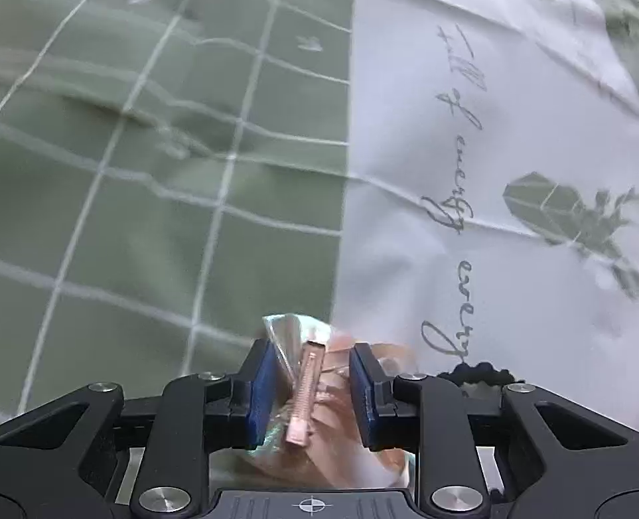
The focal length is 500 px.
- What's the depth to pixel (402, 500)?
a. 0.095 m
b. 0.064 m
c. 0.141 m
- b. 0.064 m
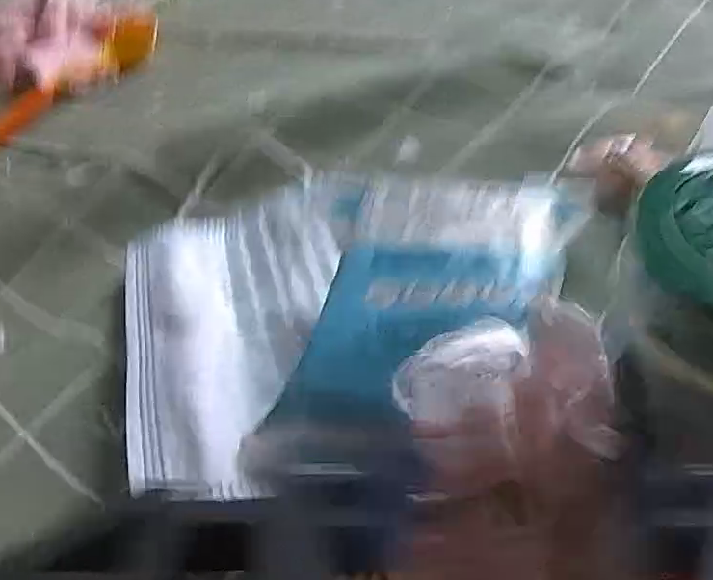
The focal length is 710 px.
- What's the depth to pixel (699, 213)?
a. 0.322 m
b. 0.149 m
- b. 0.149 m
